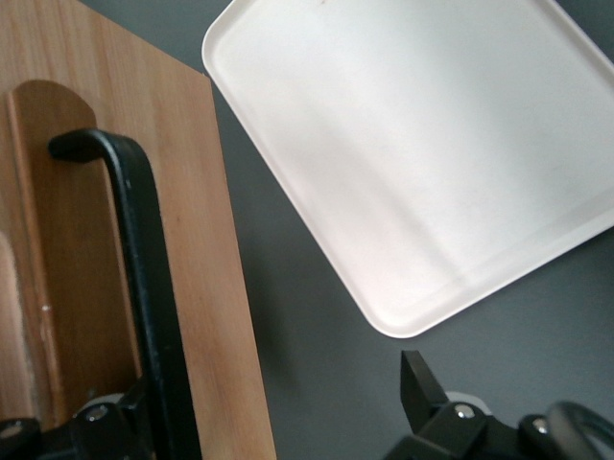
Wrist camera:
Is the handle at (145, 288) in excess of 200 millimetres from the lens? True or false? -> false
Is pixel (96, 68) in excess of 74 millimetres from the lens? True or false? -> true
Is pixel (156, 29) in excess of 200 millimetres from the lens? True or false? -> true
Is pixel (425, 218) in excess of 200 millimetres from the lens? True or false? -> true
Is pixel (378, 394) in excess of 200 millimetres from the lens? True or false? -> true
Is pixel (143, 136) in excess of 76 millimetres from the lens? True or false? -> true
